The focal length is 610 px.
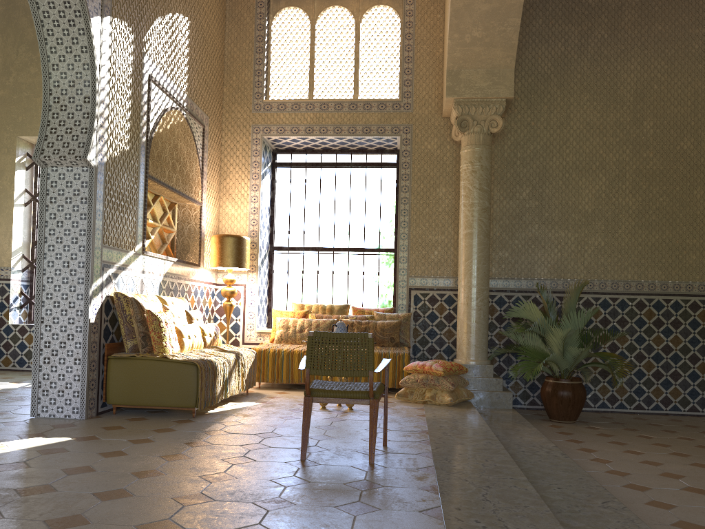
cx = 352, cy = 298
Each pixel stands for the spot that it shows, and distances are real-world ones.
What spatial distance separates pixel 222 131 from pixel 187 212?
2.35 m

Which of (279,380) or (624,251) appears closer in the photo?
(279,380)

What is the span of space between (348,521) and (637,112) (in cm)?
1078

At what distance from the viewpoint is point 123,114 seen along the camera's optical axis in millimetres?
8284

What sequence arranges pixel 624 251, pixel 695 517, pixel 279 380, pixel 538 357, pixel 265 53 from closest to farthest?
pixel 695 517, pixel 538 357, pixel 279 380, pixel 624 251, pixel 265 53

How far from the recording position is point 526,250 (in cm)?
1190

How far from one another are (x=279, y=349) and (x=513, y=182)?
18.4 ft

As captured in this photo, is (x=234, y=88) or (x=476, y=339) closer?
(x=476, y=339)

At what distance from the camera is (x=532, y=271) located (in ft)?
39.0

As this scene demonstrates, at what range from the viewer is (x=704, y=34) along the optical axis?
11.7m

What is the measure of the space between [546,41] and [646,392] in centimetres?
708

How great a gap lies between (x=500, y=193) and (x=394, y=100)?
2.82 m

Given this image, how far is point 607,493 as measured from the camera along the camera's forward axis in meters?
5.53

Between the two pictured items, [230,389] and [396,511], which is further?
[230,389]

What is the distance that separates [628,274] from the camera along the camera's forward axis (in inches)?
462

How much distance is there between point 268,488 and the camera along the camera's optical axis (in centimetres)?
474

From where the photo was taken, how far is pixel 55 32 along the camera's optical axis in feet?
24.3

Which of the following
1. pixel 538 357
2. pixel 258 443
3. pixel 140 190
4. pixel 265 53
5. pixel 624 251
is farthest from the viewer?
pixel 265 53

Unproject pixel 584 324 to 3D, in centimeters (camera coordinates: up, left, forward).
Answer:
(-44, -392, 1032)

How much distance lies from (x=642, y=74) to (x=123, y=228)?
394 inches

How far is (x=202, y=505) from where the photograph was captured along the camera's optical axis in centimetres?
429

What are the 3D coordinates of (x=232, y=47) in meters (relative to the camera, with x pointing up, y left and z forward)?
(5.19, 2.48, 12.58)

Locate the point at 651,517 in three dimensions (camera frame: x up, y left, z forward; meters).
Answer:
(-1.96, -2.68, 5.45)
